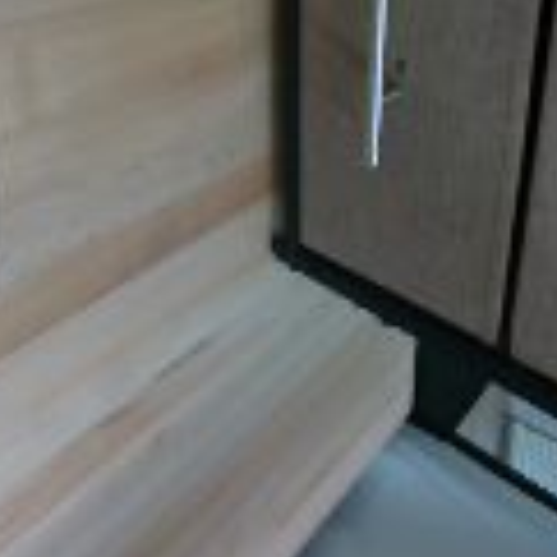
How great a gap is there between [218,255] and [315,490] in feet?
1.01

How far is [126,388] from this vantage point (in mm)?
468

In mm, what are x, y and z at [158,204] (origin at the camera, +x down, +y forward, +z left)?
(-45, 458, 97)

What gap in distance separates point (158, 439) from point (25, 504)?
0.12 m

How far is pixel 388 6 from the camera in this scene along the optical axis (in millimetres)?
433

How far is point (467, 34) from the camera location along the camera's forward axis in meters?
0.40

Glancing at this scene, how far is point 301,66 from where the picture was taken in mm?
498

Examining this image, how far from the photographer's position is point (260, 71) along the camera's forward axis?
51.4 cm

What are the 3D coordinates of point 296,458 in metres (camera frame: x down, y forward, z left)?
(0.158, 0.670, -0.022)

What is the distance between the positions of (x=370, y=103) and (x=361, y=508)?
48.7 cm

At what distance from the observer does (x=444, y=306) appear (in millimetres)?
462

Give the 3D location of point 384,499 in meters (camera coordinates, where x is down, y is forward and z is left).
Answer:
(0.235, 0.811, -0.150)

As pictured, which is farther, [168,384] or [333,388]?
[333,388]

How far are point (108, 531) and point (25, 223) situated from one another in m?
0.21

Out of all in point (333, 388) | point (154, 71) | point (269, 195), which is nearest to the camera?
point (154, 71)

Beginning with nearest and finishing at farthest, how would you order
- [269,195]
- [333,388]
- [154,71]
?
[154,71]
[269,195]
[333,388]

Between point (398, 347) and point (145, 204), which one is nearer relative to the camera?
point (145, 204)

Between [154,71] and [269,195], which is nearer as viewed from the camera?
[154,71]

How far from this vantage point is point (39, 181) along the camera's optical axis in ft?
1.25

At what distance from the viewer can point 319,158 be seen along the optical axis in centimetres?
51.1

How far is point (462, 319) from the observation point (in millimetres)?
454

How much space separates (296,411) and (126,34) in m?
0.37

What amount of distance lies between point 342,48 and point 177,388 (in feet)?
0.86
